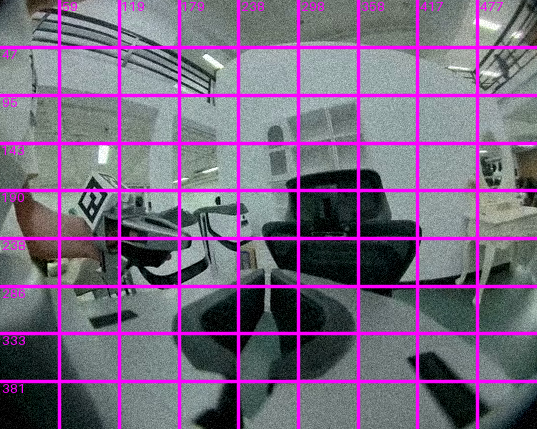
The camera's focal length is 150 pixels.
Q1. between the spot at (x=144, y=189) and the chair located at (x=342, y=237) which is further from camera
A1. the spot at (x=144, y=189)

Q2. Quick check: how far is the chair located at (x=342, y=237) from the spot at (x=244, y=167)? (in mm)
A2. 1740 mm

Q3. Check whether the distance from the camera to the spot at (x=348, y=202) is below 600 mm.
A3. yes

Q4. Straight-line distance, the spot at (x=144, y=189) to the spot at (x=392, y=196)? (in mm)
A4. 7857 mm

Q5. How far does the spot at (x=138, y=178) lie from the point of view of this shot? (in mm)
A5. 4307 mm

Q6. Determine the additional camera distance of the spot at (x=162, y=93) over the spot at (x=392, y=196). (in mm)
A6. 244 mm

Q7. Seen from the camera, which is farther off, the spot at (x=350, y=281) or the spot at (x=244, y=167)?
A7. the spot at (x=244, y=167)

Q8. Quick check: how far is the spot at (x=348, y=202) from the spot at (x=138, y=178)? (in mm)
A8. 6550 mm

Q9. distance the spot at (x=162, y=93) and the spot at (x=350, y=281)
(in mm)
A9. 2586 mm

